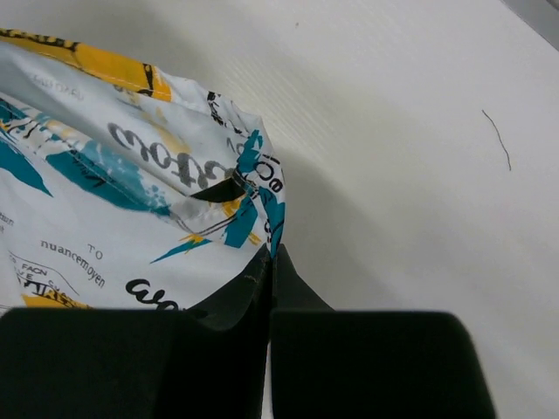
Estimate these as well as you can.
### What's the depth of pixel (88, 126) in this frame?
Measured from the camera, pixel (88, 126) is 6.8 inches away.

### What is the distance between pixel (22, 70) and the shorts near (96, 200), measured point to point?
The straight-line distance between pixel (22, 70) and the shorts near (96, 200) is 2.9 inches.

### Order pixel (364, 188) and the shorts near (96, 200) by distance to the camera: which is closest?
In the depth comparison of pixel (364, 188) and the shorts near (96, 200), the closer one is the shorts near (96, 200).

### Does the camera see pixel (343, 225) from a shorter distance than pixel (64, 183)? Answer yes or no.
No.

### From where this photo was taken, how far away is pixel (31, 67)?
Seen from the camera, pixel (31, 67) lies at a depth of 6.6 inches.

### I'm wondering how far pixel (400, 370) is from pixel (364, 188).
A string stretched from pixel (364, 188) to pixel (400, 370) would measure 8.6 inches.

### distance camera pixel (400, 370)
The z-distance from the camera to pixel (400, 370) is 1.2 inches.

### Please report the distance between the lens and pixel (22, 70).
The distance from the camera to pixel (22, 70) is 6.6 inches.

